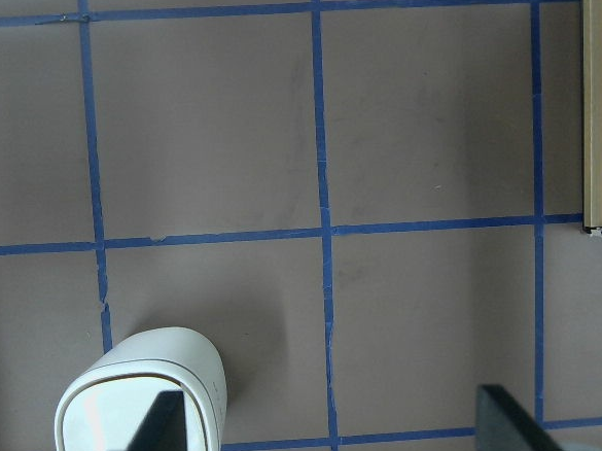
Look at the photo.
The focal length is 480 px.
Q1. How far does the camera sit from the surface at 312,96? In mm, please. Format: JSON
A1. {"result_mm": 503}

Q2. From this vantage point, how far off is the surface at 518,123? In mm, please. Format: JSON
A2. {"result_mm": 516}

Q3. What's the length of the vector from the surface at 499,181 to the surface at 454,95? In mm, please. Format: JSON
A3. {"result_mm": 106}

